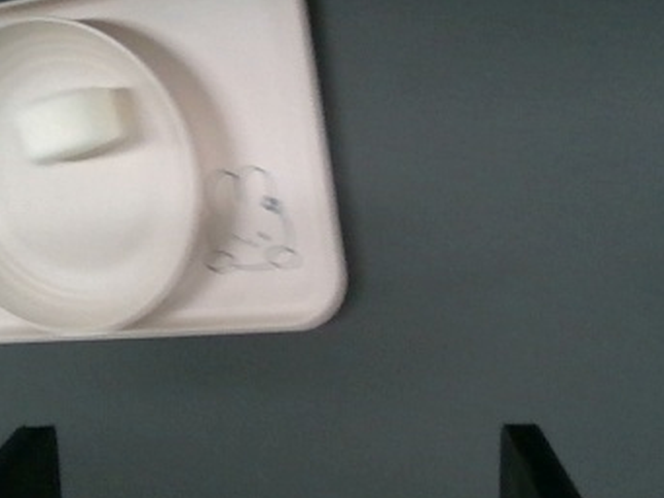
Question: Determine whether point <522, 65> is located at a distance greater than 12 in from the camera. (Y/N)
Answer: Y

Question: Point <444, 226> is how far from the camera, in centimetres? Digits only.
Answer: 43.0

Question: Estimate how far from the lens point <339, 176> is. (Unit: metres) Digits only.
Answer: 0.436

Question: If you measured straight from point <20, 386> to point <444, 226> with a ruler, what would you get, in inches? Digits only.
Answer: 12.5

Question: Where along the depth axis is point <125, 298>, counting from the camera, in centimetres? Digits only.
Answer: 48.6

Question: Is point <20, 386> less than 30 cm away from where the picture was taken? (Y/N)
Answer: N

